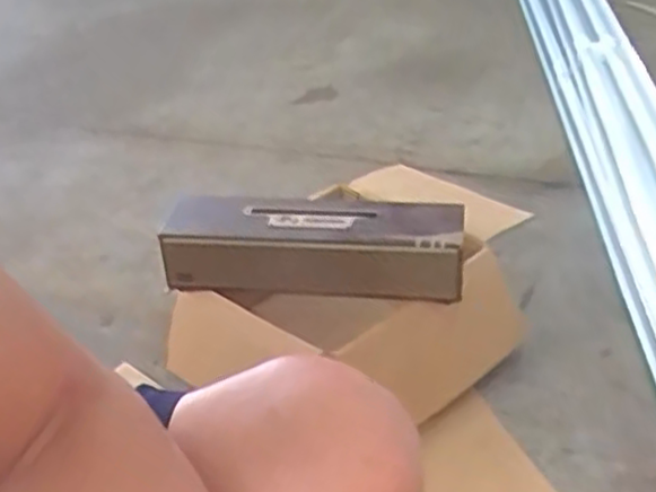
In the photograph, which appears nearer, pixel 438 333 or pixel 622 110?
pixel 438 333

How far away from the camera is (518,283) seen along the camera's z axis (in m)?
1.277

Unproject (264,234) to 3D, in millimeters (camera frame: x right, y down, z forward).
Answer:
(-84, -16, 1068)

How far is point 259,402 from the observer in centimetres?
40.5

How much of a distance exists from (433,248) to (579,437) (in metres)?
0.285

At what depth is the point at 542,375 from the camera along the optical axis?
1060 millimetres

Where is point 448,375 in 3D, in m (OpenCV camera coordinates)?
(0.173, 0.185, 1.155)

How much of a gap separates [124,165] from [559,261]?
3.506ft

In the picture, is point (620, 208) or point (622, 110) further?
point (622, 110)

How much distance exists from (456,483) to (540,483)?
95 mm

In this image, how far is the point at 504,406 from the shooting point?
1.050 metres

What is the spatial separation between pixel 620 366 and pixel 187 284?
0.586m

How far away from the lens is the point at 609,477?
922 mm

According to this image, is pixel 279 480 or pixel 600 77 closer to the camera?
pixel 279 480

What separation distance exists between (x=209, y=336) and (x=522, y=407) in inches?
17.04

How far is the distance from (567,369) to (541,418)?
0.082 m

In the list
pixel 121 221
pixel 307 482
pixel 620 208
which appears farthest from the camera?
pixel 121 221

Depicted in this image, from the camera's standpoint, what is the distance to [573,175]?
1.625m

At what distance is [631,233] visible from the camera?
4.030 feet

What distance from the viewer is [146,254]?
149.5cm

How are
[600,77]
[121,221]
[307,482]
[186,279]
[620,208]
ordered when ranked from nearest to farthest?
[307,482], [186,279], [620,208], [121,221], [600,77]

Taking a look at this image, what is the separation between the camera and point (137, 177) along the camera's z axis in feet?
6.094

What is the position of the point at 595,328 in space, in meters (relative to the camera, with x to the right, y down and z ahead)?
(0.373, 0.116, 1.130)
